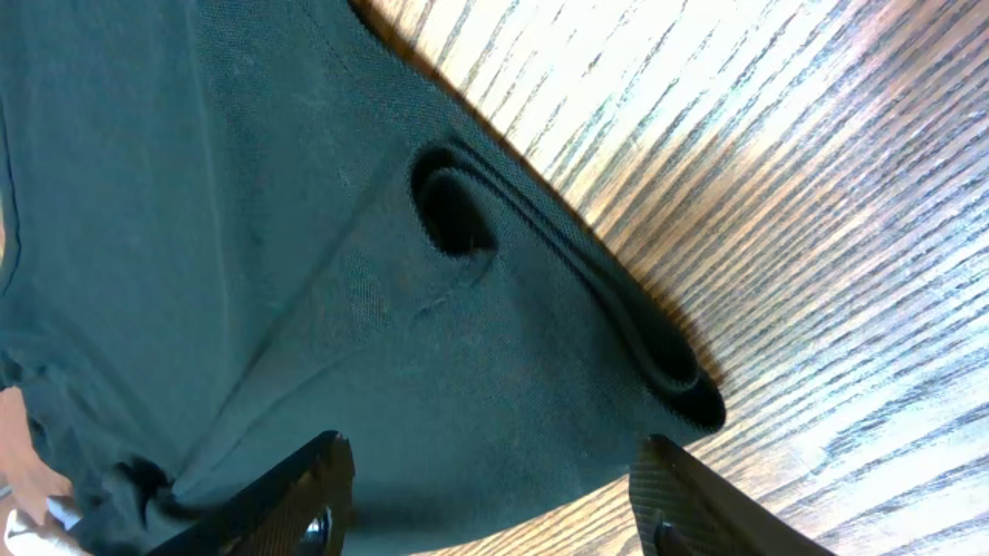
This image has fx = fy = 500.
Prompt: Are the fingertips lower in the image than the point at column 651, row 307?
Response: yes

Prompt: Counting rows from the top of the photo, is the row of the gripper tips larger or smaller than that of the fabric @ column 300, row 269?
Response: larger

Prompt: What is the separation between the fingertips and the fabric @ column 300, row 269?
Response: ~4.6 in

